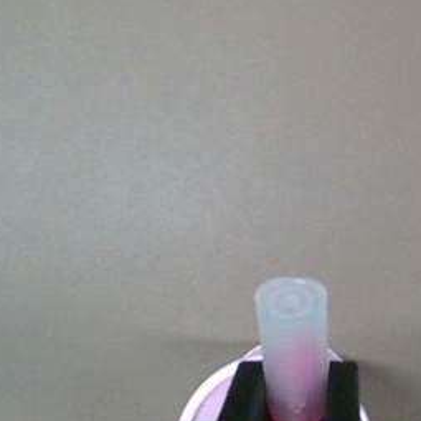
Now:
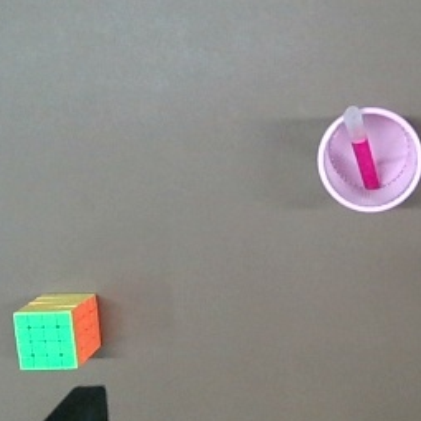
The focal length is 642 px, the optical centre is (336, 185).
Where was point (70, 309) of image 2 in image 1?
out of view
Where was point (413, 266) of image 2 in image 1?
out of view
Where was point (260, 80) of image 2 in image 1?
[129, 257]
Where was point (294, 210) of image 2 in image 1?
out of view
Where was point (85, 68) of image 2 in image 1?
out of view
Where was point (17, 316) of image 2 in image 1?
out of view
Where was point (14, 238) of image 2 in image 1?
out of view
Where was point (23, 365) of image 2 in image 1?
out of view
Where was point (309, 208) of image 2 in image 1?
out of view
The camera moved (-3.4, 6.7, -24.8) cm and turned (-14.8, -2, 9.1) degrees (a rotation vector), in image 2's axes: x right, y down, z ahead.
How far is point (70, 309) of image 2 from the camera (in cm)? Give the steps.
Match in image 1: out of view, so can't triangulate
Depth by eye ≈ 63.1 cm
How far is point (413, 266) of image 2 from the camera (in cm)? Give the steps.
Match in image 1: out of view, so can't triangulate
Depth by eye ≈ 65.6 cm
